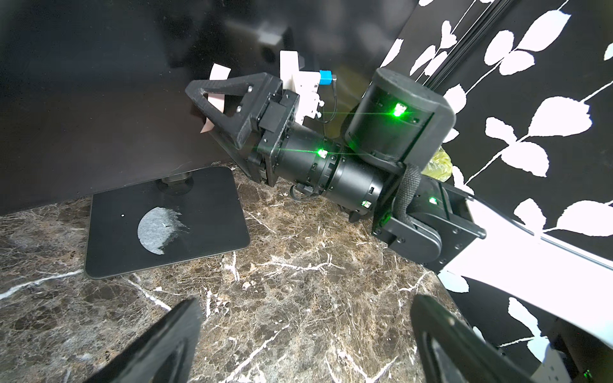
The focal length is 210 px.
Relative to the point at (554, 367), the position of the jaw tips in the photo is higher.
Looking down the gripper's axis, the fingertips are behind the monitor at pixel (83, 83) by 0.125 m.
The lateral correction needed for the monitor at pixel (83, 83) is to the left.
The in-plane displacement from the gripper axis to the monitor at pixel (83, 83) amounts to 0.174 m left and 0.080 m up.
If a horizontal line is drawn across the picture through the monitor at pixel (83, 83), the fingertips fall below it.
